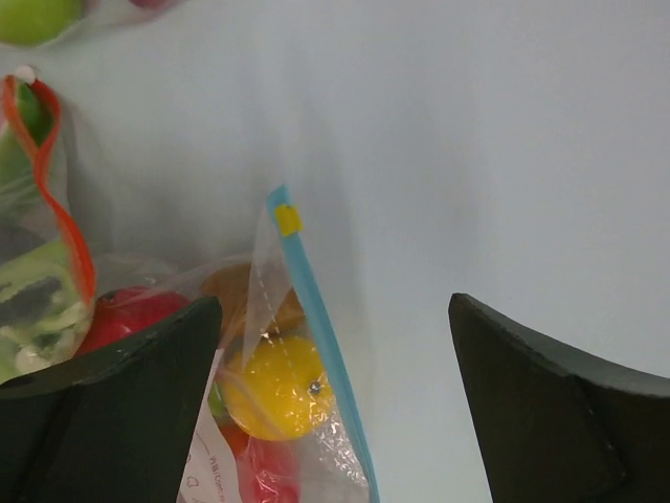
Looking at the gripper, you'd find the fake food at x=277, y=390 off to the left in this shot.
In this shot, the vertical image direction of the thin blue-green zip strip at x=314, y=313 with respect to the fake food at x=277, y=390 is up.
